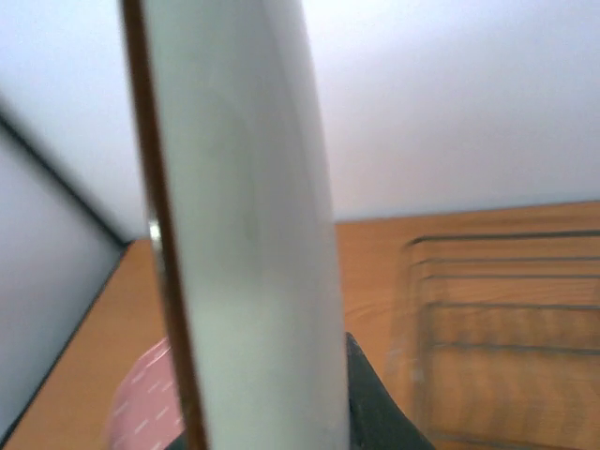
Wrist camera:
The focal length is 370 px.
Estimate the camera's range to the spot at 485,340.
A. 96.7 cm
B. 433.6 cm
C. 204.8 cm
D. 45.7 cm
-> D
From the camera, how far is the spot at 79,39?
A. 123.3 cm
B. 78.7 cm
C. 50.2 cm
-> C
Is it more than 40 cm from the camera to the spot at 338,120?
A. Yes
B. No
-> A
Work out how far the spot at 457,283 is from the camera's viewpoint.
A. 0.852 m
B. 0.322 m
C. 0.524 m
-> C
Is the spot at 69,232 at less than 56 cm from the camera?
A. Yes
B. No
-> B
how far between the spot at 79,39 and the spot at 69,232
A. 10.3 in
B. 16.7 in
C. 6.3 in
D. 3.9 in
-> B
